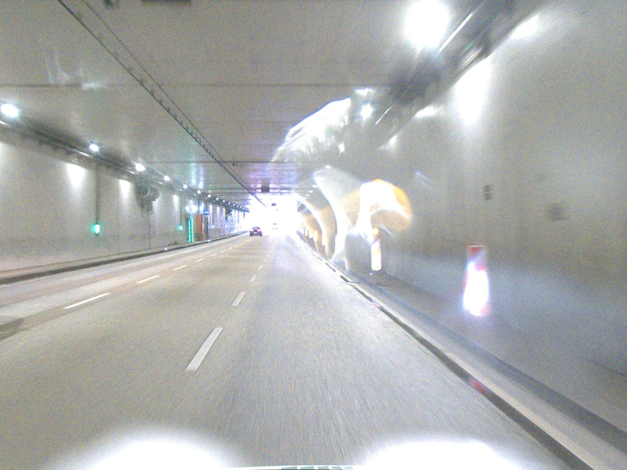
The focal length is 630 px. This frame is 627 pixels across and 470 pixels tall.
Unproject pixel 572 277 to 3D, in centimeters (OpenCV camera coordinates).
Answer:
(310, 49, 766)

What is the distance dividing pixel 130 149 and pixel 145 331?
21.7m

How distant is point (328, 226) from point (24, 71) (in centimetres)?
3608

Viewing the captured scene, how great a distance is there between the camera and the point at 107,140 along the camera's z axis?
26626mm

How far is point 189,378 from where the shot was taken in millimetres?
6526

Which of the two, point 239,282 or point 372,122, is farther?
point 372,122

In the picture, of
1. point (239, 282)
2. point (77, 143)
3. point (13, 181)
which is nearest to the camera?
point (239, 282)

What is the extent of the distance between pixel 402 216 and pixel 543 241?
1002 centimetres

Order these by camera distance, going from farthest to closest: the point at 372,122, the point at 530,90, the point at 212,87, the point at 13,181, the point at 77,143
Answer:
the point at 77,143, the point at 372,122, the point at 13,181, the point at 212,87, the point at 530,90

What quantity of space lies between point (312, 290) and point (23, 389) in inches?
422

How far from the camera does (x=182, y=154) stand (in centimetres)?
3189

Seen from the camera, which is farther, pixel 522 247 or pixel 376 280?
pixel 376 280

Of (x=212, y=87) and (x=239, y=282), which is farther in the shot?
(x=239, y=282)

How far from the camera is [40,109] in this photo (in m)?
19.9

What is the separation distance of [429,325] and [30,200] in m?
17.0

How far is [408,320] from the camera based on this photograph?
11.1m

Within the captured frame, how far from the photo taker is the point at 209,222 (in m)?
73.5

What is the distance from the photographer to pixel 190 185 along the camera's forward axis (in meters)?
55.5

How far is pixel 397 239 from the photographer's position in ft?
63.9

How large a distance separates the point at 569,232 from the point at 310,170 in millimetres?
34031

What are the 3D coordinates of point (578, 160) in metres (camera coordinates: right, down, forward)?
(3.08, -0.82, 7.44)

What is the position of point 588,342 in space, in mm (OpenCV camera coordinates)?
(3094, 1159, 7206)

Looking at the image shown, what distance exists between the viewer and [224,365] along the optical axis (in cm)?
722
